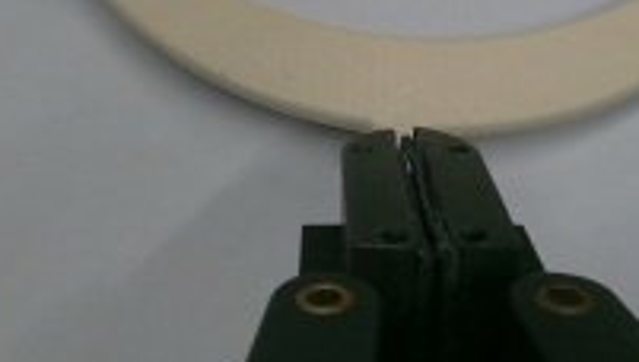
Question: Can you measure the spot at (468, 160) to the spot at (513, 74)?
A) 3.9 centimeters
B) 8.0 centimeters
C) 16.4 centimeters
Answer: A

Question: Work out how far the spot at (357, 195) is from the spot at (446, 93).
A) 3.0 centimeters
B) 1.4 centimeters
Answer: A

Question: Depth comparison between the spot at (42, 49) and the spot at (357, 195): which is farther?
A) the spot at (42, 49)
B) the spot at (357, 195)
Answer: A

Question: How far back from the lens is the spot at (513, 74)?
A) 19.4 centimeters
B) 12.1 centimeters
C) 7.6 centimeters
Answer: B

